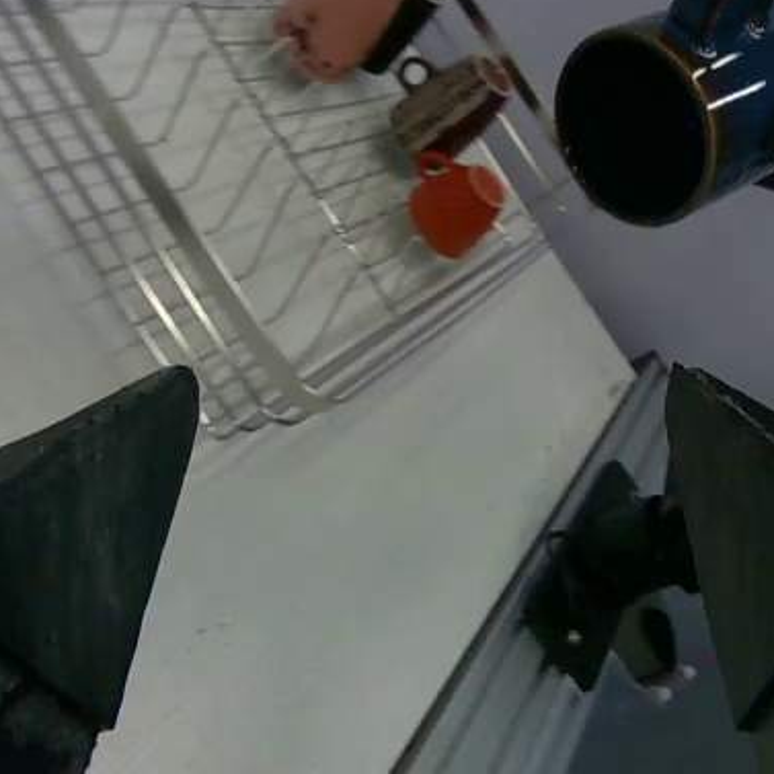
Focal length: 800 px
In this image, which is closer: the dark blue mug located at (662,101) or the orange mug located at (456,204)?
The dark blue mug is closer.
